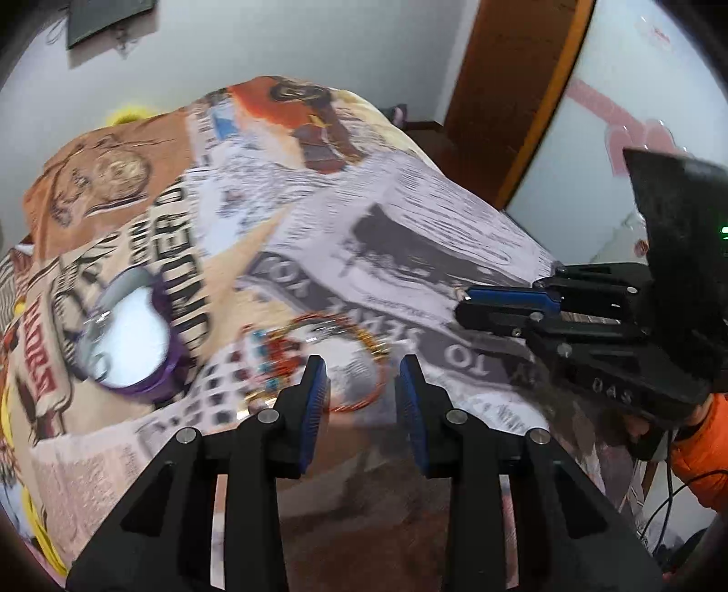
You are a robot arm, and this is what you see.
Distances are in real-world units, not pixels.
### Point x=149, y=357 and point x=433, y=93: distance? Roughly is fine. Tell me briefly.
The distance from point x=149, y=357 to point x=433, y=93 is 225cm.

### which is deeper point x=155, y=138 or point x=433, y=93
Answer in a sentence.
Ranking point x=155, y=138 and point x=433, y=93 by depth, the farther comes out as point x=433, y=93.

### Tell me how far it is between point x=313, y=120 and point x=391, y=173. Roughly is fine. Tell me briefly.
The estimated distance from point x=391, y=173 to point x=313, y=120 is 29cm.

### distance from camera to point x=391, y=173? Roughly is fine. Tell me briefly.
In this image, the depth of point x=391, y=173 is roughly 31cm.

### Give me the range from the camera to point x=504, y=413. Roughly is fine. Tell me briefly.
Point x=504, y=413 sits 13cm from the camera.

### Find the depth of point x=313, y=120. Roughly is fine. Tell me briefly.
The picture puts point x=313, y=120 at a depth of 47cm.

